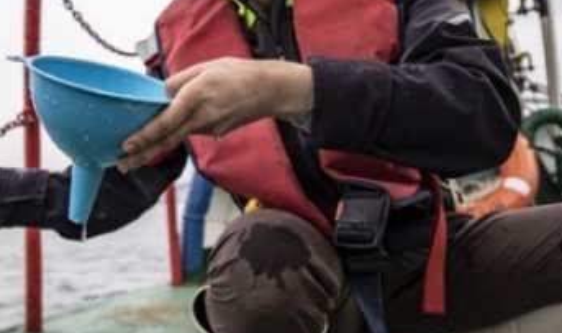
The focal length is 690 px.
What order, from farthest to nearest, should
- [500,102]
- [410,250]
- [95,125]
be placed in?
[410,250], [500,102], [95,125]

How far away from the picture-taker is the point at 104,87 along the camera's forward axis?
117 cm

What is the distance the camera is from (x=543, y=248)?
157 centimetres

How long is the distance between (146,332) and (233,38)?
5.65 feet

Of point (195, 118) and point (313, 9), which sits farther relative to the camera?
point (313, 9)

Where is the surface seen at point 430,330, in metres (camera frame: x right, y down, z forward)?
(0.34, 0.38, 1.71)

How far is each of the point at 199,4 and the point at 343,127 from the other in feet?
2.40

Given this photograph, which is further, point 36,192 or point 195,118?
point 36,192

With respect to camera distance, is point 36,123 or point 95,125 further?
point 36,123

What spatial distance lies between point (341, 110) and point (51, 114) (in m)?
0.47

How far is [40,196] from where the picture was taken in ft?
5.22

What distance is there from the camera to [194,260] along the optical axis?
4831mm

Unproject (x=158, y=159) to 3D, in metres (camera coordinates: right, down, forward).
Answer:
(-0.32, -0.02, 1.77)

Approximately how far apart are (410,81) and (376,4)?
359mm

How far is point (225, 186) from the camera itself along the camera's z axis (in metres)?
1.68

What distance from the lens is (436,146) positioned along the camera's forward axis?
1258 mm

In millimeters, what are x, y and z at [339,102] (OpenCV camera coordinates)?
(95, -107, 1144)

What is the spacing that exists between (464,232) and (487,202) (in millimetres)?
1456

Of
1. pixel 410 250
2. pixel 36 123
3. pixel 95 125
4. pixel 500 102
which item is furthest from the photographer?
pixel 36 123

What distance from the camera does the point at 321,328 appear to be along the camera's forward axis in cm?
147

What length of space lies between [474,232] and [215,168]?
61 centimetres

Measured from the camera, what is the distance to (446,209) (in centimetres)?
174

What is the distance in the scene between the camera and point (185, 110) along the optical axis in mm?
988
